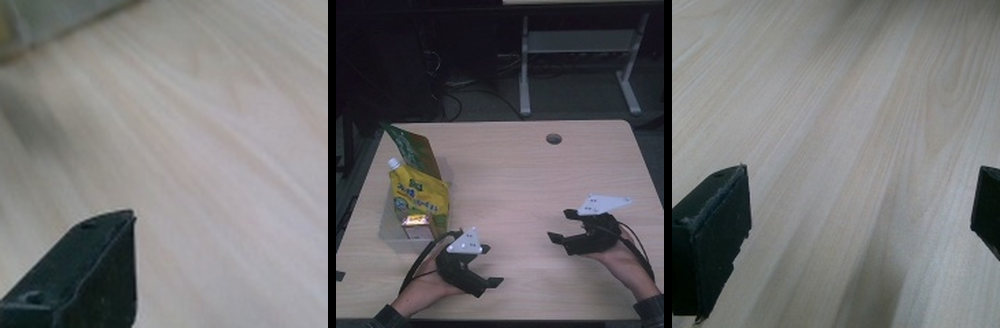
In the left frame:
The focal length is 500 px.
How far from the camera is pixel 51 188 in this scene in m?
0.244

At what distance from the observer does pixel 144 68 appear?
0.296 metres

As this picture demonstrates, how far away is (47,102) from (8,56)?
56mm

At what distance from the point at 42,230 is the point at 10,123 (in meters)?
0.078

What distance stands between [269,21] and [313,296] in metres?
0.186

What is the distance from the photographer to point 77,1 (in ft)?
1.049

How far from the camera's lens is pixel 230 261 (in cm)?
19.7

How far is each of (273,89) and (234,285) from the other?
11.8cm

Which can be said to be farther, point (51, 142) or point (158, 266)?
point (51, 142)

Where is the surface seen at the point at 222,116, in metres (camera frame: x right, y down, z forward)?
(0.031, -0.024, 0.256)

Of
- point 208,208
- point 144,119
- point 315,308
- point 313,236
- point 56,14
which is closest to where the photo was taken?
point 315,308

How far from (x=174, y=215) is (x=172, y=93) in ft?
0.270

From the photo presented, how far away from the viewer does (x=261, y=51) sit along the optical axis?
288 millimetres

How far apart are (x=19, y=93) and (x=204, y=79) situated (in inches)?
4.06

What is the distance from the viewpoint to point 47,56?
1.047 ft

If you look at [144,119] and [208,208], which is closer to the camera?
[208,208]

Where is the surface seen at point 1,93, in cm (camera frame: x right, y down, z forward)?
(-8.9, -3.8, 30.2)

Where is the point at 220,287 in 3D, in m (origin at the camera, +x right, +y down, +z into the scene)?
(0.022, 0.048, 0.191)

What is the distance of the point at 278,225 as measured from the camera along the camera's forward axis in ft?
0.672

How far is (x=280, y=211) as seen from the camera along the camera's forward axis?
209mm

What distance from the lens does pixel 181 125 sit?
257 millimetres

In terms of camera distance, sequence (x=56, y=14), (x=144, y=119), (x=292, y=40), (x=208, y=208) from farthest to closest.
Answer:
1. (x=56, y=14)
2. (x=292, y=40)
3. (x=144, y=119)
4. (x=208, y=208)
